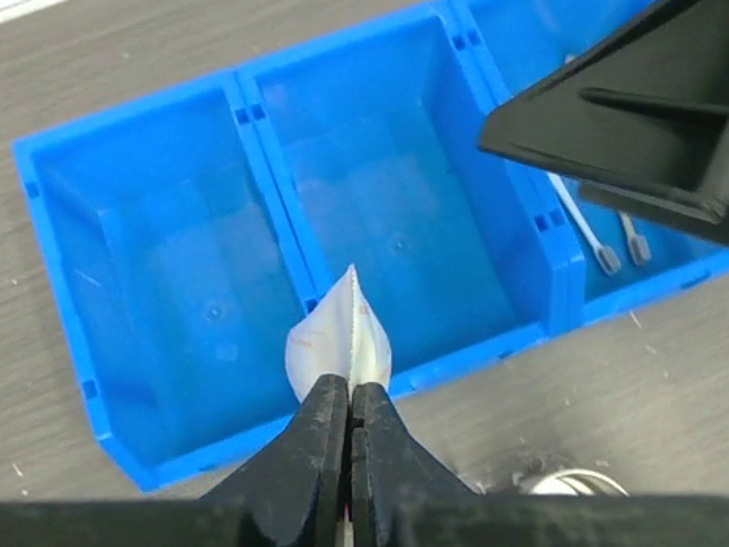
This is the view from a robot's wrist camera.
<question>Would you say the blue bin at column 63, row 285 sits under 0.6 m away from the camera? Answer yes or no.</question>
<answer>yes</answer>
<question>So how far away from us is the spot at column 139, row 208 in this picture? Tell me briefly.</question>
<answer>Roughly 0.544 m.</answer>
<question>Estimate the true distance between the spot at column 234, row 324 and the blue bin at column 63, row 285. Tell me briefly.</question>
<answer>They're about 0.141 m apart.</answer>
<question>Depth estimate for the spot at column 558, row 362, please. Tell me briefly.</question>
<answer>0.517 m or so.</answer>
